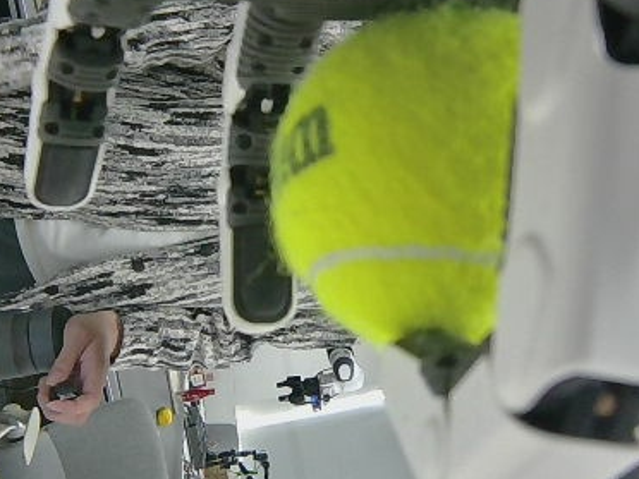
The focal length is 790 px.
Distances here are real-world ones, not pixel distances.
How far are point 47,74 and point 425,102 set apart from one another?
0.380 feet

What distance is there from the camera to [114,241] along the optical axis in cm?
110.7

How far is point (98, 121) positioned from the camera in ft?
0.668

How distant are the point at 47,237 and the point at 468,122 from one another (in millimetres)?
1079

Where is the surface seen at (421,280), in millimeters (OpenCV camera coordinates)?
(13, 5, 103)

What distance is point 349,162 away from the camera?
4.13 inches

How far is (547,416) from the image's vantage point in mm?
75

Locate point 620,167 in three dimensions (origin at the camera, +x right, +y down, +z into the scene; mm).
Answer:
(26, -6, 70)

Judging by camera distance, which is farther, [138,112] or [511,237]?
[138,112]

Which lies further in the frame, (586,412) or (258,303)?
(258,303)

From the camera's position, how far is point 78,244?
1.107m

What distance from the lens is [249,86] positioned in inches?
7.56

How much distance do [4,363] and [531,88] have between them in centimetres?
98.5

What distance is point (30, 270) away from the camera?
1.143 m

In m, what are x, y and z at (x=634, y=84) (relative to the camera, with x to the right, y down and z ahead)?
(0.027, -0.013, 0.069)

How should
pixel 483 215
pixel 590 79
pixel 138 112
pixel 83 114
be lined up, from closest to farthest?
1. pixel 590 79
2. pixel 483 215
3. pixel 83 114
4. pixel 138 112

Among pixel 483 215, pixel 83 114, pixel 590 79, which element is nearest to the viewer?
pixel 590 79

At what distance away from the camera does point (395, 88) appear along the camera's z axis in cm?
10.2

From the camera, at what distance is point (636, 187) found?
0.228 ft

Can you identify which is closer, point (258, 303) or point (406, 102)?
point (406, 102)

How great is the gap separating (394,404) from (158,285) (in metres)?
1.009
